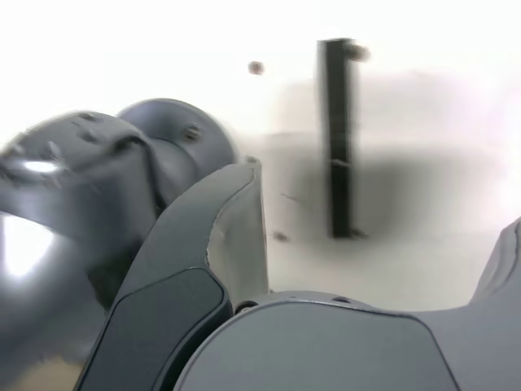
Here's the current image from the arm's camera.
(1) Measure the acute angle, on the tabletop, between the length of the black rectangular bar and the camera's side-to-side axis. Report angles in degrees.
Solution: 82 degrees
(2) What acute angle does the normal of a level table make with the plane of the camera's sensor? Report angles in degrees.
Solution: 60 degrees
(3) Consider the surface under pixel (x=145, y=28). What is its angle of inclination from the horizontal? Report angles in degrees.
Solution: 0 degrees
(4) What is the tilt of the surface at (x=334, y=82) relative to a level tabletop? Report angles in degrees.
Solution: 0 degrees
